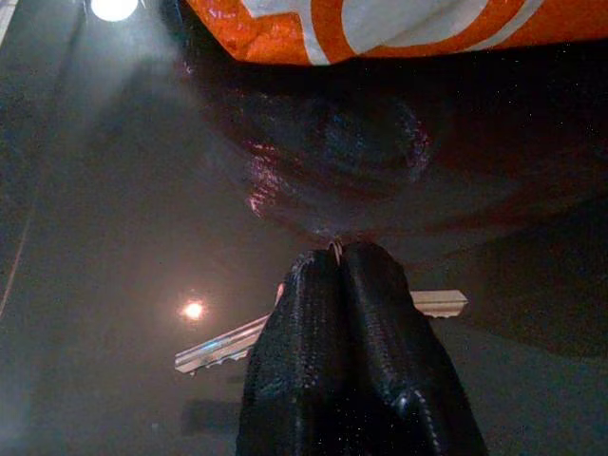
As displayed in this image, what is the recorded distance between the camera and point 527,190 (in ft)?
0.476

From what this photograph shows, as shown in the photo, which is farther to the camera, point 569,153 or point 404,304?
point 569,153

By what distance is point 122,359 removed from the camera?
0.513 ft

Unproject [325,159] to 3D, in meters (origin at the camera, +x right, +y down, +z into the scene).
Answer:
(0.009, -0.028, 0.168)

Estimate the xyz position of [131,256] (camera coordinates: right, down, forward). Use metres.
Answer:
(-0.078, 0.015, 0.174)

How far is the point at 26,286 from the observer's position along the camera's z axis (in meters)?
0.178

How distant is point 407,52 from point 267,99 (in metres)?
0.069

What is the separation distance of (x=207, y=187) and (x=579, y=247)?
15.1 cm

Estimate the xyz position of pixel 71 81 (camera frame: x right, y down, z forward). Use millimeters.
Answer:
(-133, -82, 219)

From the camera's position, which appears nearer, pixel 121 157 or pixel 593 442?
pixel 593 442

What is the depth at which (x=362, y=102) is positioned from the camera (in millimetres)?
173

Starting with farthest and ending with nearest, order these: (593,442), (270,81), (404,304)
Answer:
(270,81) → (593,442) → (404,304)

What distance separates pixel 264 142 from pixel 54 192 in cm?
11.2

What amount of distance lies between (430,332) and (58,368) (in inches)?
6.45

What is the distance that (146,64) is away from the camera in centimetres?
21.5

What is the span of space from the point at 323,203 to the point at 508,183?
7.3 cm

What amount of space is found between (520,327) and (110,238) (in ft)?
0.567

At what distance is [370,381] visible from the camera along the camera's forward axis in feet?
0.200

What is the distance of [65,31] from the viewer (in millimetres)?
231

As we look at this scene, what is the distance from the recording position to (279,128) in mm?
179

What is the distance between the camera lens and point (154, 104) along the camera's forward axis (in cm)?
20.4

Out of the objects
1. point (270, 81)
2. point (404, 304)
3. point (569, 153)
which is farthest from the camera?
point (270, 81)

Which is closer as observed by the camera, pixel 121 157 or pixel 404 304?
pixel 404 304
